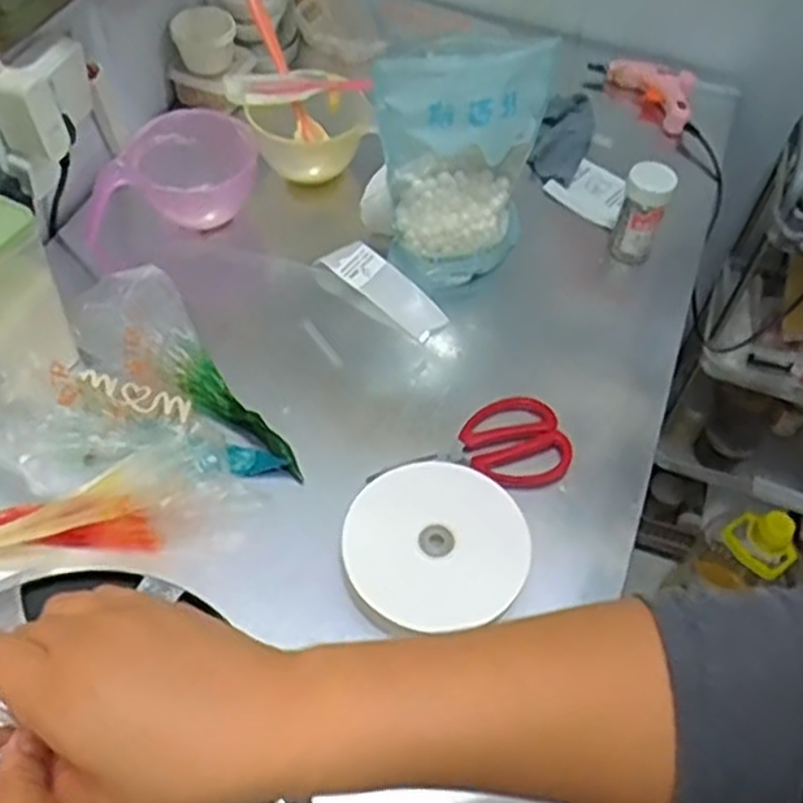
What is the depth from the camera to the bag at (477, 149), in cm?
76.0
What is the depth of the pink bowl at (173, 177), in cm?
83.8
